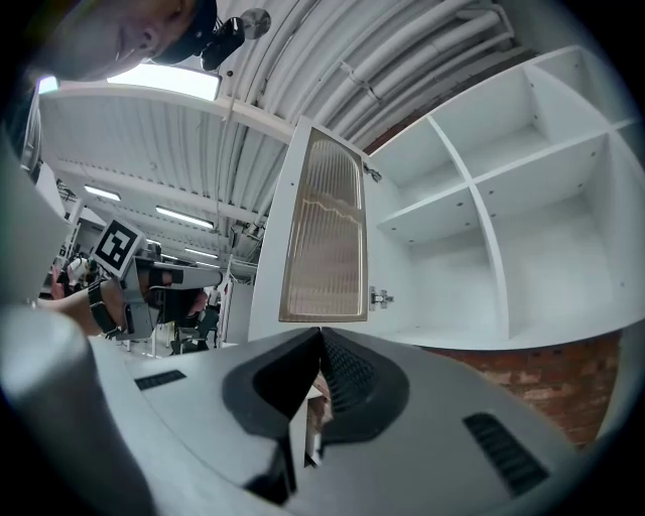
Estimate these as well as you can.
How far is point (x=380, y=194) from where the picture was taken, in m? 0.500 meters
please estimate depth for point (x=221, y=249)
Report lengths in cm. 427.2 centimeters
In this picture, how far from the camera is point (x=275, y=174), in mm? 1850 millimeters
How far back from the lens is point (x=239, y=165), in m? 1.698 meters
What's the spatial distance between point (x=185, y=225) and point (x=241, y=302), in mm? 2901 millimeters
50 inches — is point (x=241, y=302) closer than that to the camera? no
